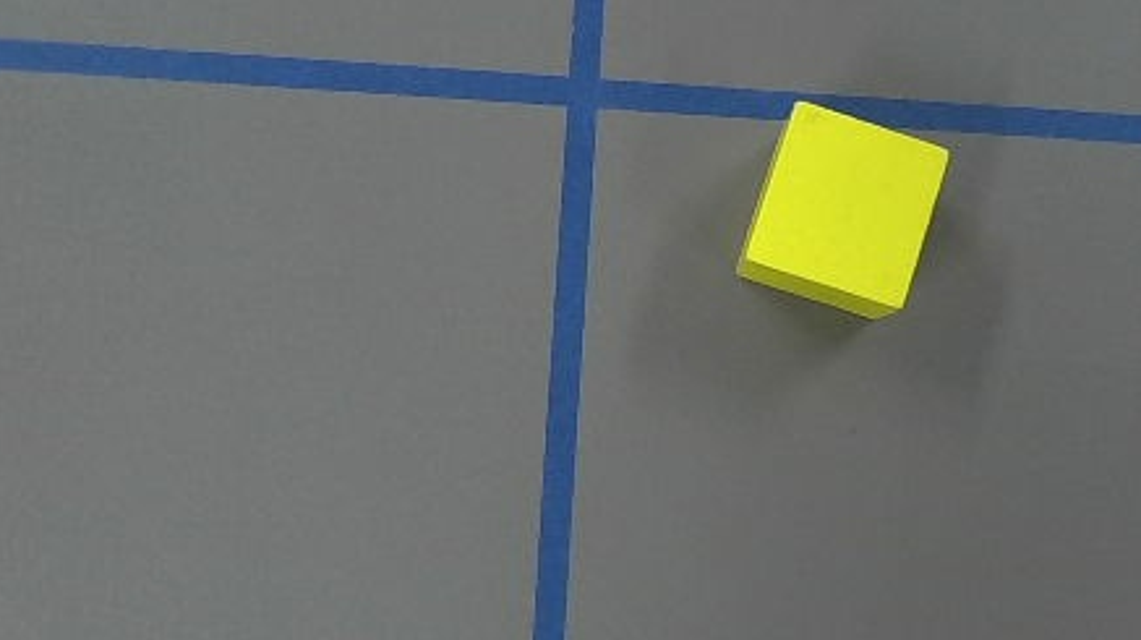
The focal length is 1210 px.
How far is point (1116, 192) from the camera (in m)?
0.416
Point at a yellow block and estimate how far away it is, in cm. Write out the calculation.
Location: (847, 199)
Edge pixels: (763, 186), (922, 236)
Span in pixels = sqrt((922 - 763)**2 + (236 - 186)**2) = 167 px
True span ~ 4.9 cm
Depth = focal length * true span / span in pixels = 1210 * 4.9 / 167 = 35.5 cm
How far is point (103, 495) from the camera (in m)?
0.381
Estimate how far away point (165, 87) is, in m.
0.392
